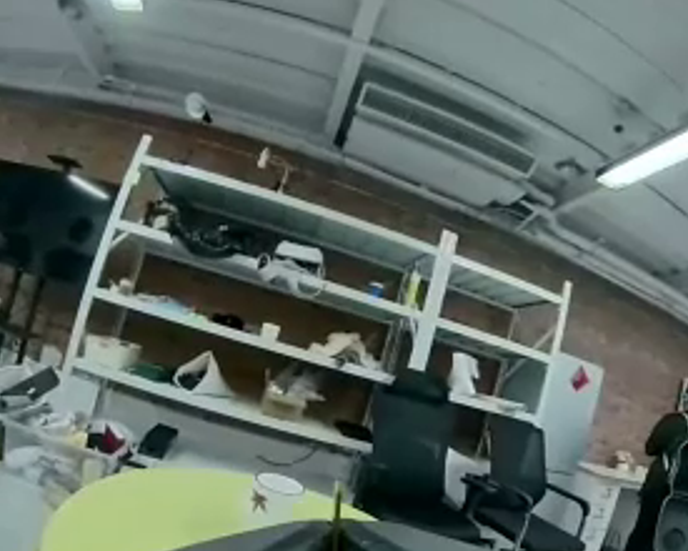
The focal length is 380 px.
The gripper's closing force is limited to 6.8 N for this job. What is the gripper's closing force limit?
6.8 N
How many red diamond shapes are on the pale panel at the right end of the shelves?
Just one
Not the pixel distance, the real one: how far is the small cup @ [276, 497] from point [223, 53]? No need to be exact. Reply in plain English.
About 11 ft.
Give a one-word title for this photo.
Workshop
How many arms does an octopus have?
An octopus has eight arms.
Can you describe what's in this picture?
A tilted view of a cluttered room shows white metal shelves against a brick wall, black office chairs, and a yellow-green table with a white cup on it.
